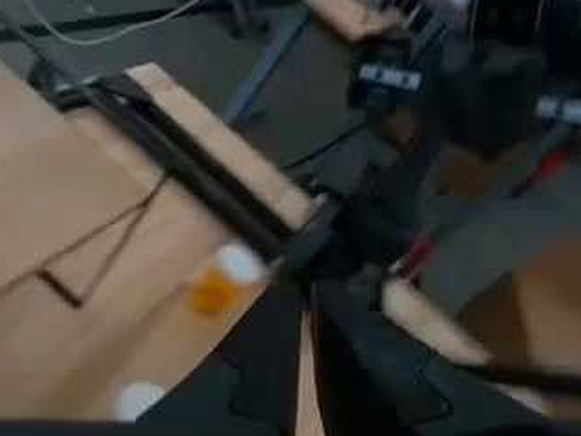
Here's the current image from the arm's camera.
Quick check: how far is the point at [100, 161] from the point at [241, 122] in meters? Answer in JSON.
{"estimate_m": 2.123}
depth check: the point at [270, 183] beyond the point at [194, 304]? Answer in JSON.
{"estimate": true}
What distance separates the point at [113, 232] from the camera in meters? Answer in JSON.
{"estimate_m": 0.602}
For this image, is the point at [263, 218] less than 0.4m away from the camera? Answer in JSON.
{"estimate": false}
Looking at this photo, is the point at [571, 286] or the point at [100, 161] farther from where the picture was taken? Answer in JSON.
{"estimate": "point at [571, 286]"}
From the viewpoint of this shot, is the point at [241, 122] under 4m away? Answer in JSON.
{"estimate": true}
